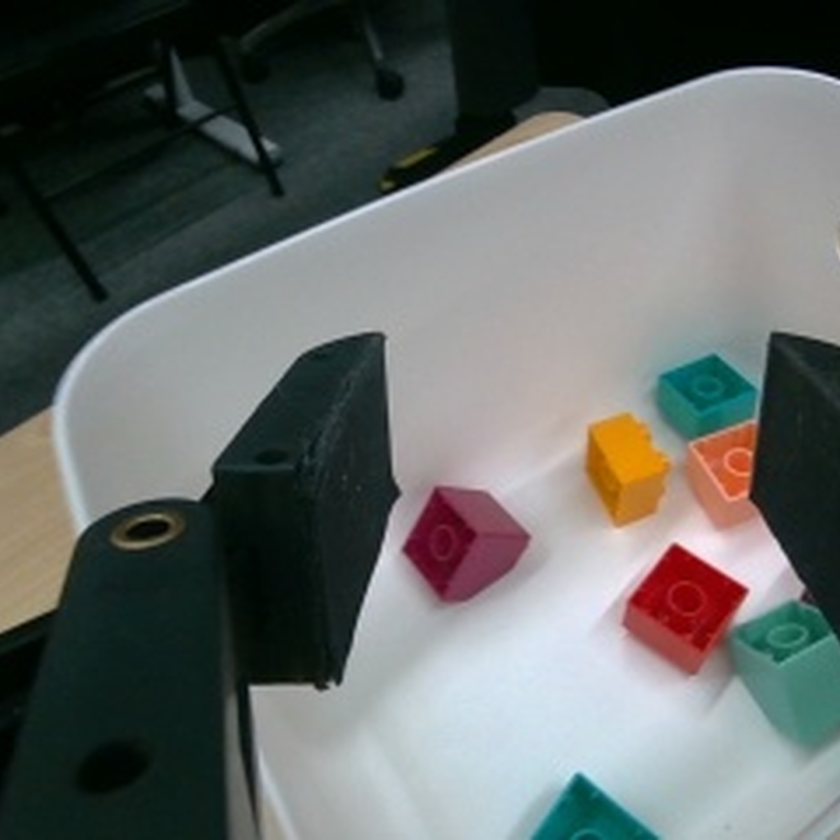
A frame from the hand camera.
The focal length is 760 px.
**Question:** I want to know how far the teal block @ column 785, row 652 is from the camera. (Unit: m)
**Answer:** 0.251 m.

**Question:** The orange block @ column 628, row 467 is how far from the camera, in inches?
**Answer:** 11.5 in.

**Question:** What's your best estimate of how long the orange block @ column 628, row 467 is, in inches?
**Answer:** 1.7 in.

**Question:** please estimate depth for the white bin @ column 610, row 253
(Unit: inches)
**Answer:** 11.3 in.

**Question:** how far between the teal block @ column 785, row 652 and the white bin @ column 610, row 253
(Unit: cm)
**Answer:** 15.4 cm.

